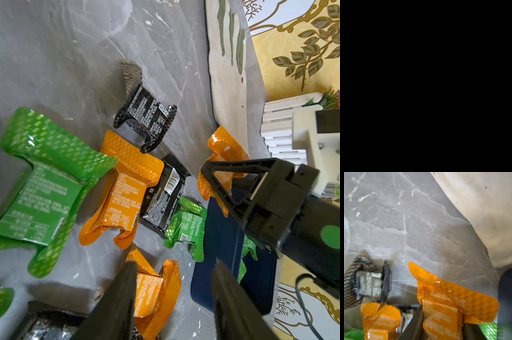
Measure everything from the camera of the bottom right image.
[request] What lateral and vertical jog brings the TCP onto the line toward the orange packet at (449, 303) (centimeters)?
[reply] right 0.6 / up 3.3
